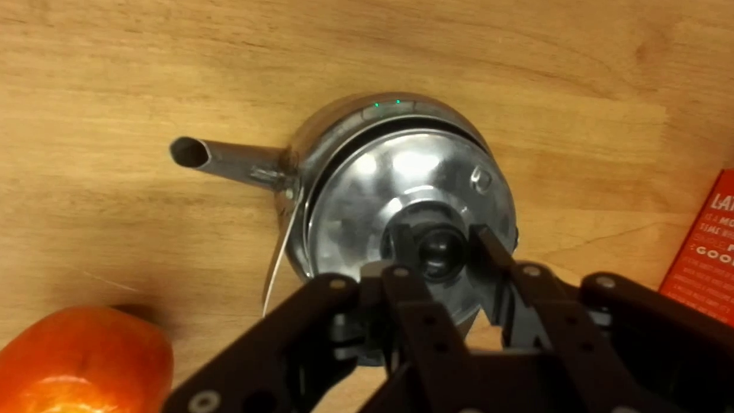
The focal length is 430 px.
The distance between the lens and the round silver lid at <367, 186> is 17.1 cm.
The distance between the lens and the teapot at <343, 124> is 18.2 cm.
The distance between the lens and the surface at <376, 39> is 24.6 cm.
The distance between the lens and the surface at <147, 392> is 19.5 cm.
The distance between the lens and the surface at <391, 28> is 24.6 cm.
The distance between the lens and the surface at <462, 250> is 16.3 cm.
